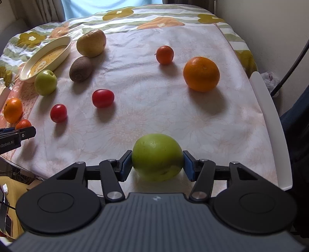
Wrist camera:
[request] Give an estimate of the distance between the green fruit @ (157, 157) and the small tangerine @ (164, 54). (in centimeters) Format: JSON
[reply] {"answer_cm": 20.0}
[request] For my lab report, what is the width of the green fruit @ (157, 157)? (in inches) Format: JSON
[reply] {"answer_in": 1.8}
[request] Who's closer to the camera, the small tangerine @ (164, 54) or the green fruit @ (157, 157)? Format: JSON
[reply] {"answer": "green fruit"}
